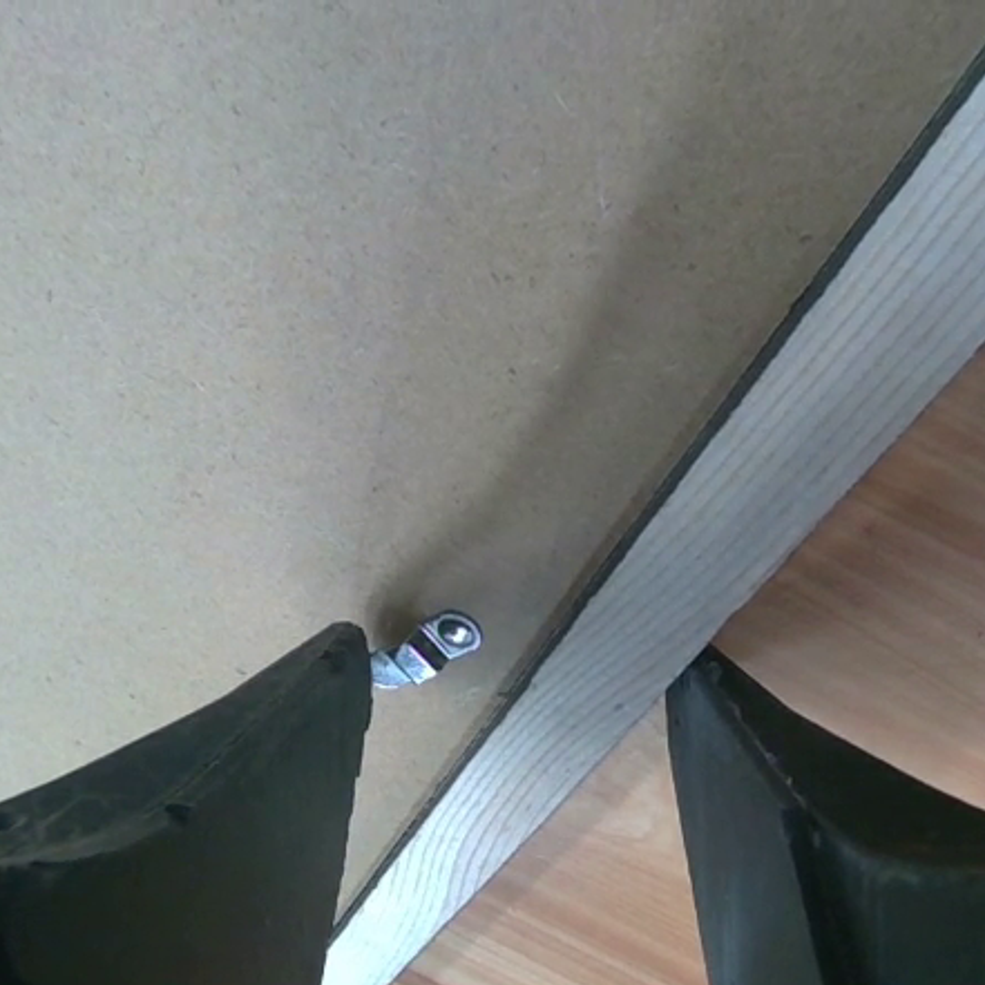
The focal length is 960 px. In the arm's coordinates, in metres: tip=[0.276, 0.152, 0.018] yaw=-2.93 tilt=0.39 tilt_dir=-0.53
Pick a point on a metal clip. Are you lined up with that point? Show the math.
Metal clip: at (447, 637)
Going straight down, the gripper lands at: (524, 641)
Offset right in the image: about -0.014 m
Offset up in the image: about -0.004 m
Image right, in the arm's axes = (cos(yaw), sin(yaw)) = (cos(-2.93), sin(-2.93)) = (-0.978, -0.210)
Image up, in the arm's axes = (-sin(yaw), cos(yaw)) = (0.210, -0.978)
Move = offset right * image right + offset up * image up = -0.014 * (-0.978, -0.210) + (-0.004) * (0.210, -0.978) = (0.013, 0.007) m
New position = tip + move = (0.276, 0.152) + (0.013, 0.007) = (0.289, 0.159) m
Length of the move = sqrt(0.013^2 + 0.007^2) = 0.015 m
Lined up (within 0.02 m)? 0.015 < 0.02, so yes
